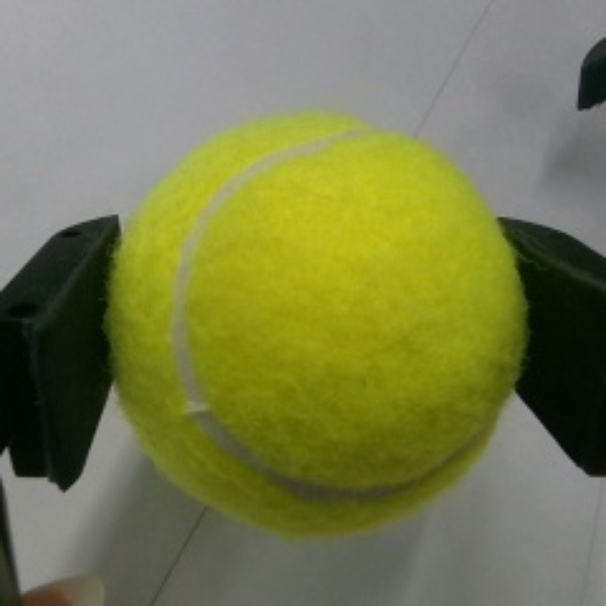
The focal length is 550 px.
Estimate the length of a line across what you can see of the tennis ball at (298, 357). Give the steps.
Actual span ≈ 5.2 cm
Endpoints: (235, 516), (388, 134)
Span in pixels = √((388 - 235)² + (516 - 134)²) = 412 px
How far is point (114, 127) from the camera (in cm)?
17.8
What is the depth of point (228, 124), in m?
0.189
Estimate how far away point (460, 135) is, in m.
0.208
